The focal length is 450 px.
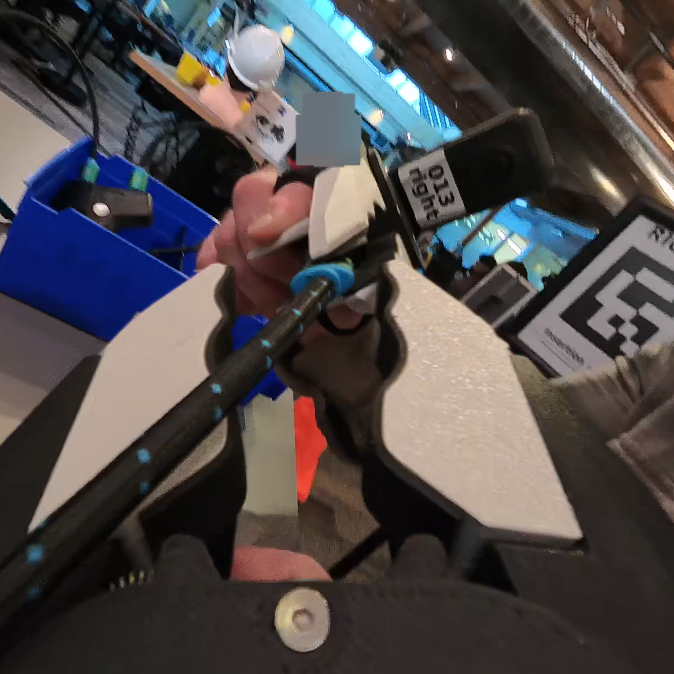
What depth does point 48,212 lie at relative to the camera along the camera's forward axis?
324mm

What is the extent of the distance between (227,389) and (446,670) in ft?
0.159

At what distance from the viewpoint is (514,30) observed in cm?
388.0

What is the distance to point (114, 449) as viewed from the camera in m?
0.071

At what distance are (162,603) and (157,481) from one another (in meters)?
0.018

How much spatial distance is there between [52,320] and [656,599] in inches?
17.13

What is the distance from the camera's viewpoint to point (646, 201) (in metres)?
0.727

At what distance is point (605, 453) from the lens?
0.076 metres

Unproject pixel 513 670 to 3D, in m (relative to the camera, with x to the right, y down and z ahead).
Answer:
(0.017, 0.033, 0.049)

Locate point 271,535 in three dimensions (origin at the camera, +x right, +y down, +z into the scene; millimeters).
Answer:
(-57, 161, 385)

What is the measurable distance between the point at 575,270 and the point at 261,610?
0.832 metres

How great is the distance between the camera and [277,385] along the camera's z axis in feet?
1.558

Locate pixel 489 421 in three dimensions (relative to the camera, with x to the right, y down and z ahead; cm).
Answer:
(2.5, 1.4, 8.0)

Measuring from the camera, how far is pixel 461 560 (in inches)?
2.66

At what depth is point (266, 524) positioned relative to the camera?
1.279 ft

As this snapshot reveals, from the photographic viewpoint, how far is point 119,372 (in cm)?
8.5
